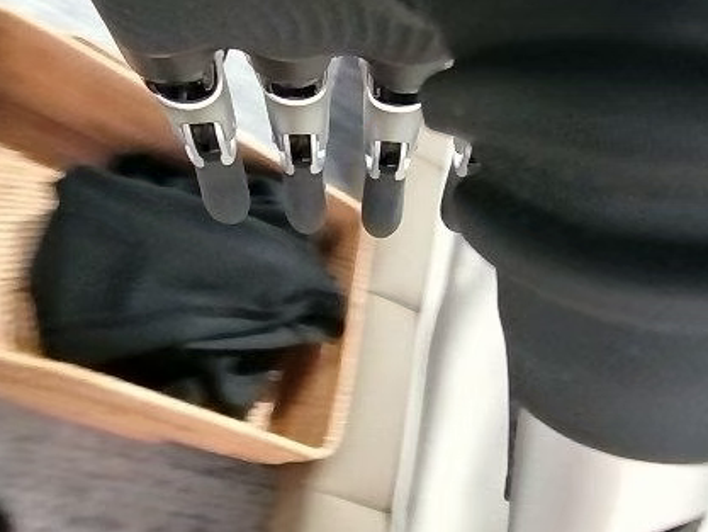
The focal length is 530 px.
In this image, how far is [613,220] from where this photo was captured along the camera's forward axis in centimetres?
5.3

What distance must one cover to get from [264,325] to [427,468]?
7.33 inches

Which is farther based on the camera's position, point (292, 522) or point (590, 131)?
point (292, 522)

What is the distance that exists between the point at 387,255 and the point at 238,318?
0.598 ft

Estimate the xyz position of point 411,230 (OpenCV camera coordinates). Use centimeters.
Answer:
(6.1, -3.6, 56.9)

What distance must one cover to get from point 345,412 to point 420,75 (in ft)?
1.217

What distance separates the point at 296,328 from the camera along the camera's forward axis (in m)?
0.468

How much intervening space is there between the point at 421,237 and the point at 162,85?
46.2cm

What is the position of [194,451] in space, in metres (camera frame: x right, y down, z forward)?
(-0.185, 0.214, 0.575)

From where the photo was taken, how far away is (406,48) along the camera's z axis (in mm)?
82

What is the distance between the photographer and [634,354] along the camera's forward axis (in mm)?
55

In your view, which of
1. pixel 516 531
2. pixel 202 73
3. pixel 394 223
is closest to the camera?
pixel 516 531

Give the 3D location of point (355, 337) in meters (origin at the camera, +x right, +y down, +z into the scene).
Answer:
(0.001, 0.068, 0.486)

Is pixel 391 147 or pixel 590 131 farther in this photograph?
pixel 391 147

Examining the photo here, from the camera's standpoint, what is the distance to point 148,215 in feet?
1.412

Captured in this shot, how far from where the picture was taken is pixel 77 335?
400 mm

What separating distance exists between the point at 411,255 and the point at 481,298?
0.091 meters

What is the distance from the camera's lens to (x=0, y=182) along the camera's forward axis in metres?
0.475

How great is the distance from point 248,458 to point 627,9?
1.567 ft

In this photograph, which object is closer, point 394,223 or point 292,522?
point 394,223

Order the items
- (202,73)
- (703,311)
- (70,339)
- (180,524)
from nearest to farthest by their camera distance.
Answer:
(703,311) → (202,73) → (70,339) → (180,524)

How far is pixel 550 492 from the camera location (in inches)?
2.74

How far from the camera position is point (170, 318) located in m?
0.410
